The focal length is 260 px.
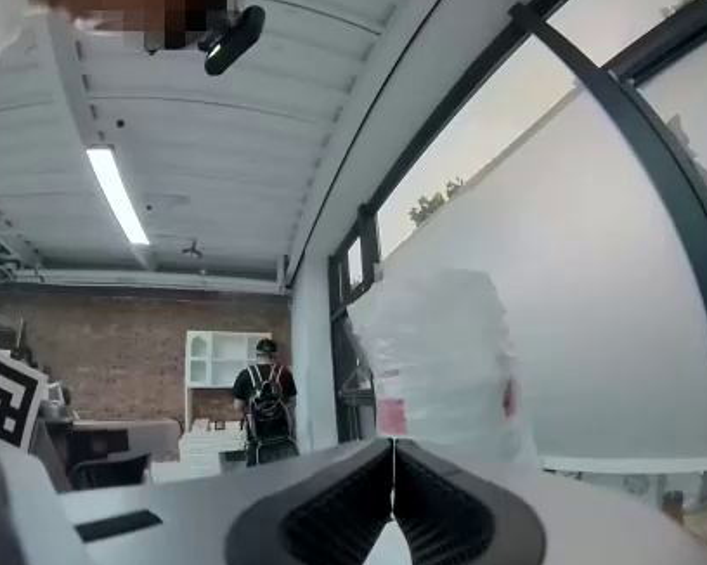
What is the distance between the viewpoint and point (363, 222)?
2.051 metres

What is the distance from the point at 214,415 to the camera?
2731 mm

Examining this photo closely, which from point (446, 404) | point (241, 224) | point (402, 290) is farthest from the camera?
point (241, 224)

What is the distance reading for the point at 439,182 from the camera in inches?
52.66

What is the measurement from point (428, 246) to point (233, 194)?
1852 millimetres

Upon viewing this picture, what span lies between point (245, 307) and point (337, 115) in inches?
101.84

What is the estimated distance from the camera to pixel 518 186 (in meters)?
0.832

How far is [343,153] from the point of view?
172.5 cm

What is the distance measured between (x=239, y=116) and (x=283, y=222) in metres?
1.210

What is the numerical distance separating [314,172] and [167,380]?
2.831 m

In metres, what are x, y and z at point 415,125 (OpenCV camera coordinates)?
(0.330, -0.931, 1.421)

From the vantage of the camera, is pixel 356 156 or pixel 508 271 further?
pixel 356 156

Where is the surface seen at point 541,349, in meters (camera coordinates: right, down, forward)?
(0.603, 0.206, 0.690)

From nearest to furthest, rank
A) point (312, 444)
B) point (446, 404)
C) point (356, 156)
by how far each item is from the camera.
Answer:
point (446, 404) < point (356, 156) < point (312, 444)

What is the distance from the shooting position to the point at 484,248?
0.978 m

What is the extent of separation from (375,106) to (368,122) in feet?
0.365

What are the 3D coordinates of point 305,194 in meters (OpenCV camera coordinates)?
(-0.438, -0.790, 2.374)

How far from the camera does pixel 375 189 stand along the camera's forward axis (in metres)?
1.936

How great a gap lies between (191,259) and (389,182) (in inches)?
105.80

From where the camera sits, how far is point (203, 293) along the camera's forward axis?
3.284 metres

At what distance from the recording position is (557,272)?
26.33 inches

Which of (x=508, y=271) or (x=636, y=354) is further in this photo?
(x=508, y=271)
